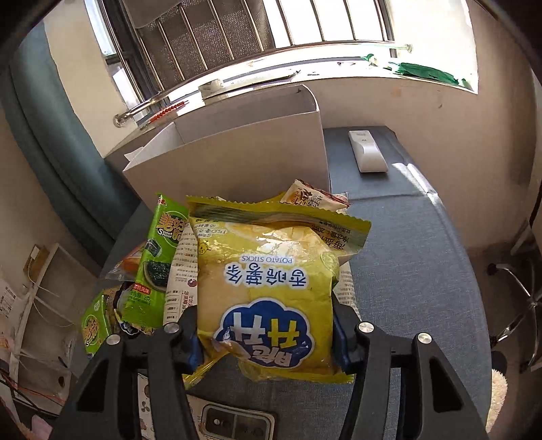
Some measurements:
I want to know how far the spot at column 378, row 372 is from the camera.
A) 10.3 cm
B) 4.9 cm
B)
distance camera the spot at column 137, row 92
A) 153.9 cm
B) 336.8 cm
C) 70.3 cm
C)
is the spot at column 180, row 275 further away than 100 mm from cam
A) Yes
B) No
A)
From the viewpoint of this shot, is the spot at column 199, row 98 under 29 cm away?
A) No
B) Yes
A)
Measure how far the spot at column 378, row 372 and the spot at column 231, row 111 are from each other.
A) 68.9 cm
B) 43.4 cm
B)
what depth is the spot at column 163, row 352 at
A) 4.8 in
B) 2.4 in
B)
